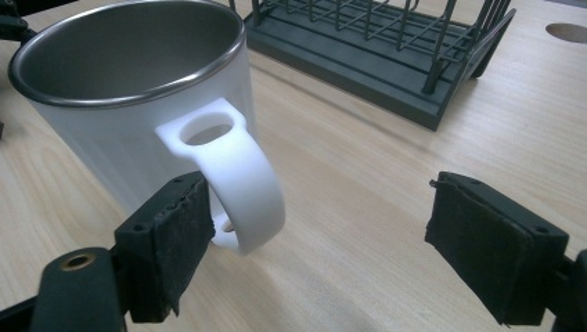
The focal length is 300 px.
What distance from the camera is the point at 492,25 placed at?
0.214 metres

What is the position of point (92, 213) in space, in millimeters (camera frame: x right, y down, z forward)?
(-126, 30, 188)

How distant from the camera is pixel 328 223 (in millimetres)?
178

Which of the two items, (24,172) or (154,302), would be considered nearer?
(154,302)

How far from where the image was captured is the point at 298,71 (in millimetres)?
287

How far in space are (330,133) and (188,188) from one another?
162 millimetres

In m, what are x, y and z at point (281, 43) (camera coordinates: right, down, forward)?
(-0.011, -0.120, 0.294)

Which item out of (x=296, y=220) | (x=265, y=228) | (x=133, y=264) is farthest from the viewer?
(x=296, y=220)

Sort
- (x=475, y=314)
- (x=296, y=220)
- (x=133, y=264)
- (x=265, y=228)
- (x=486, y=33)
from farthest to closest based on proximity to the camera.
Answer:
(x=486, y=33), (x=296, y=220), (x=475, y=314), (x=265, y=228), (x=133, y=264)

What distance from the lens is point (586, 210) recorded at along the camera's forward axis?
0.586ft

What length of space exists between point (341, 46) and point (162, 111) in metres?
0.222

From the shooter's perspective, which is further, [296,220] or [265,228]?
[296,220]

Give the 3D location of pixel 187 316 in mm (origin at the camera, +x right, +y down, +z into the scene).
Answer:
(-51, 74, 146)

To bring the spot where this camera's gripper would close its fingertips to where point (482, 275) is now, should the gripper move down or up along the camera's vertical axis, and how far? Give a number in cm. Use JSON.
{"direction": "down", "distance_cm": 2.2}

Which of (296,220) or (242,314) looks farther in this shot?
(296,220)

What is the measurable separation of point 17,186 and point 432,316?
0.881ft

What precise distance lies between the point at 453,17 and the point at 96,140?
40.2cm

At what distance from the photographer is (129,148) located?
0.107 m

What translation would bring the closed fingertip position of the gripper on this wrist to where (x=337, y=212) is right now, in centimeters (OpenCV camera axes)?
(1.8, 2.2, 7.0)

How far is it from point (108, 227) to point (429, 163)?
21.0 centimetres

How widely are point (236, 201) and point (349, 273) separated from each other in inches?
3.87

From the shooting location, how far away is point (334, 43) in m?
0.278

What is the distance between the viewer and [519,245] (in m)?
0.065

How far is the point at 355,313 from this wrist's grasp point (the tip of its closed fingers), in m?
0.076

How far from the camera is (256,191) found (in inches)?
3.40

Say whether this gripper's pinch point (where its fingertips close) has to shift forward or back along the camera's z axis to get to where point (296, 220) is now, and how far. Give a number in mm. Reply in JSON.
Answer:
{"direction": "forward", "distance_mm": 67}

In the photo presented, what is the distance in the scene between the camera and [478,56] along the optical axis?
0.208 m
